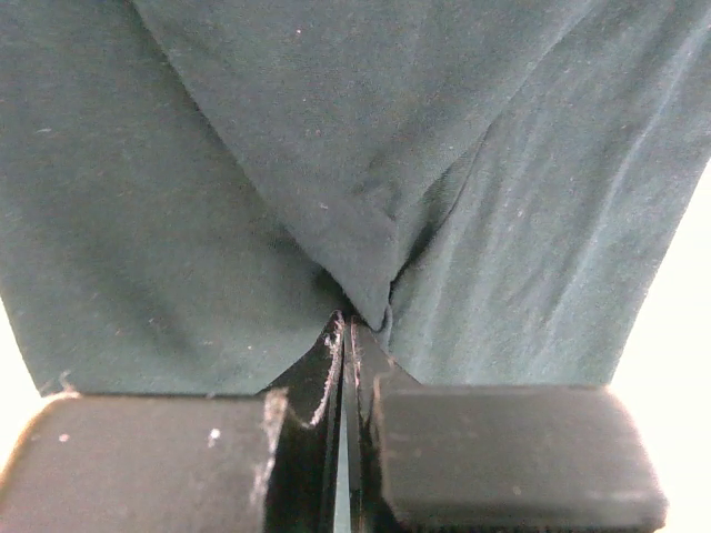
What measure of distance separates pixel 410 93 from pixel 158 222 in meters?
0.083

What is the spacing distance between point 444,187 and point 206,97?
78 mm

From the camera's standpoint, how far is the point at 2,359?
13.4 cm

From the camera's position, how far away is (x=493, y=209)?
0.512ft

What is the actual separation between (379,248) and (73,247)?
9.0 centimetres

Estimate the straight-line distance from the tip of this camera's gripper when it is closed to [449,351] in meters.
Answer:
0.056

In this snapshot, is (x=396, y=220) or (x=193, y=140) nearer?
(x=193, y=140)

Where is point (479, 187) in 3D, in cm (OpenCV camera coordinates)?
(4.2, -2.8, 14.9)

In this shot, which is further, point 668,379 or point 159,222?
point 668,379

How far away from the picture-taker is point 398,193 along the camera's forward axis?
140 mm

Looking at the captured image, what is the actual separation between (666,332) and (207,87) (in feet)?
0.824

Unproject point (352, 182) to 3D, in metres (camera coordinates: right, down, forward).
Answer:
(-0.001, -0.027, 0.136)

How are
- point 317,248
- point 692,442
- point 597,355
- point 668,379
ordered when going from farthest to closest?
point 692,442 → point 668,379 → point 597,355 → point 317,248

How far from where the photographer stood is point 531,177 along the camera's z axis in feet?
0.518

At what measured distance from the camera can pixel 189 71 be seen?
109 mm

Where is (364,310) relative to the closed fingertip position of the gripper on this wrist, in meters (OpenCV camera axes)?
(0.006, -0.004, 0.003)

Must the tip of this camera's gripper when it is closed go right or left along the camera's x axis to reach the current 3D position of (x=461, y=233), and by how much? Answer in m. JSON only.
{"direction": "right", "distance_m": 0.041}

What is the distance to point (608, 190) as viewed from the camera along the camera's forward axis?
0.549ft

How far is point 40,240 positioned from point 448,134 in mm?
120

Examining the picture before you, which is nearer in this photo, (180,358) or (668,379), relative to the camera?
(180,358)

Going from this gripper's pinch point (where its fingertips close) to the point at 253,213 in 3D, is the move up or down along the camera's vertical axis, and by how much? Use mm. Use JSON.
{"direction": "up", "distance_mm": 35}

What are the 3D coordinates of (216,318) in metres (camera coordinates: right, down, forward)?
(-0.047, 0.016, 0.145)

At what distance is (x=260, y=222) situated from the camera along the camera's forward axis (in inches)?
5.34

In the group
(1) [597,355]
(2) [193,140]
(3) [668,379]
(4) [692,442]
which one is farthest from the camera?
(4) [692,442]

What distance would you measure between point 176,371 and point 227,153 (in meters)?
0.077

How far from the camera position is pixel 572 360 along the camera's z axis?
0.214m

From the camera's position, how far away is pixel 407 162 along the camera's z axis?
0.136 metres
